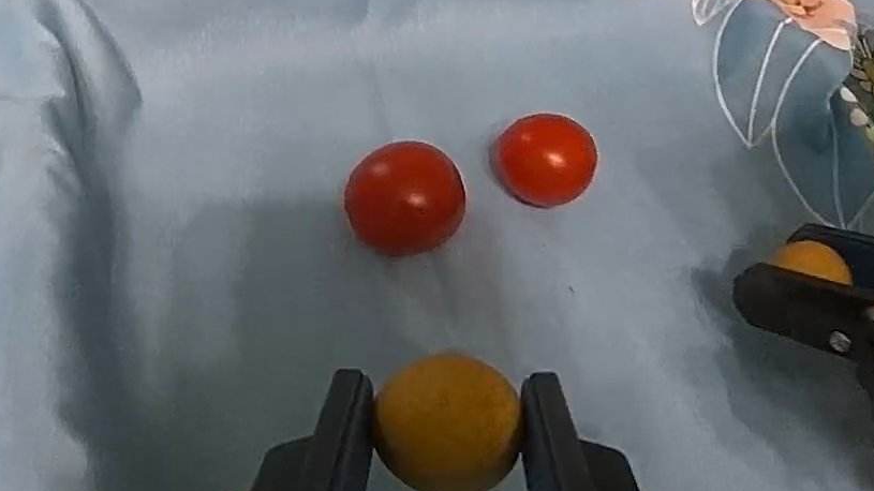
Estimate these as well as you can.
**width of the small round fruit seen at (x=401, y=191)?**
3.2 cm

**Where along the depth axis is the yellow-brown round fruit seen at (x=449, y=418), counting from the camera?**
10.5 cm

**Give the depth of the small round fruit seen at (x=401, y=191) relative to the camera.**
16.9 cm

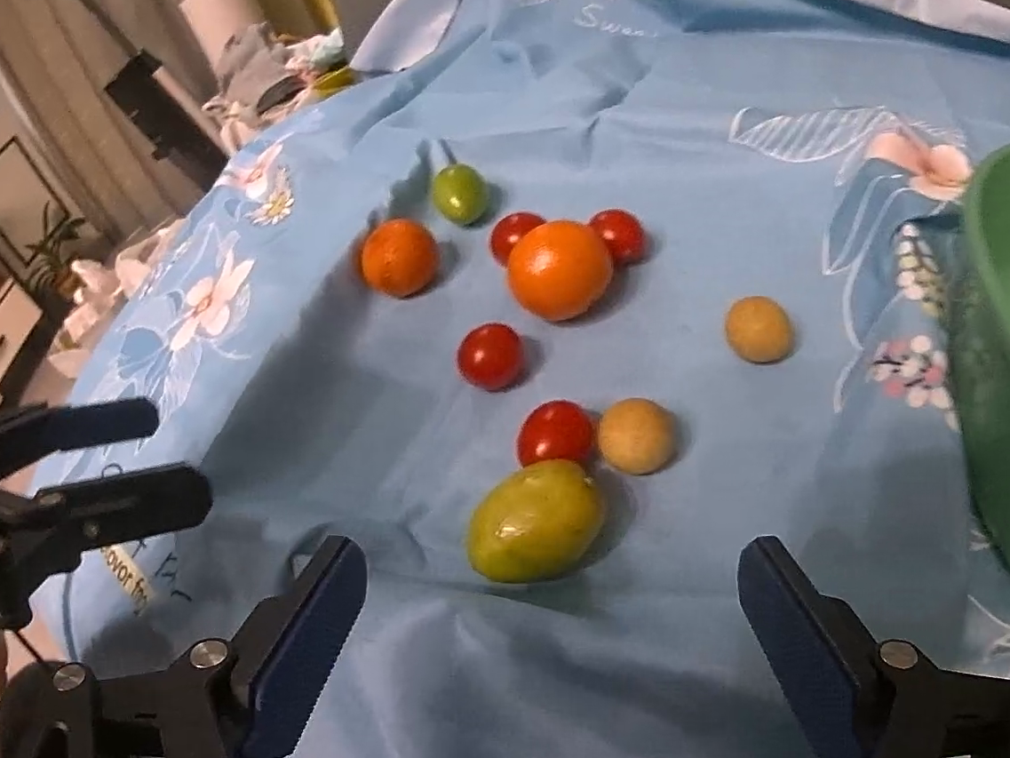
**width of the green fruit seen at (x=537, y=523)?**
4.5 cm

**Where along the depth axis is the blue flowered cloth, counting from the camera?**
12.9 cm

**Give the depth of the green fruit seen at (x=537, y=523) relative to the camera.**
15.7 cm

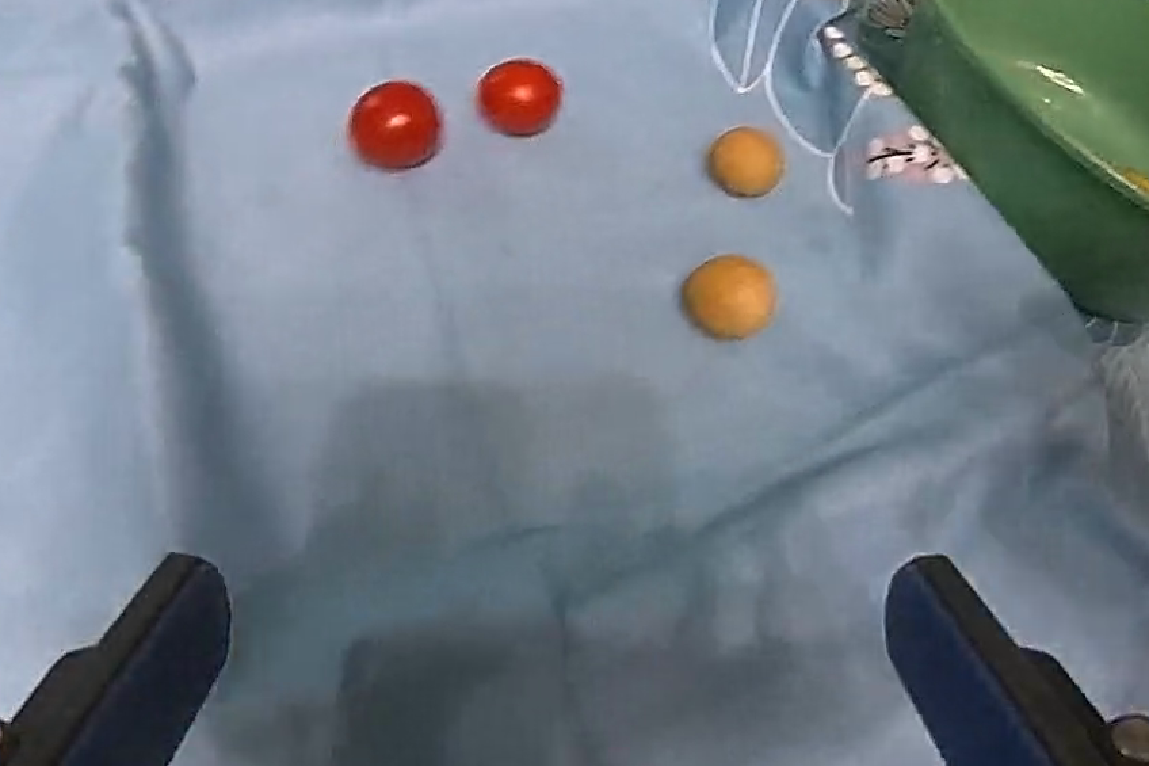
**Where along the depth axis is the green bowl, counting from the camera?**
37.0 cm

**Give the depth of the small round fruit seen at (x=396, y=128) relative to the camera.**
27.2 cm

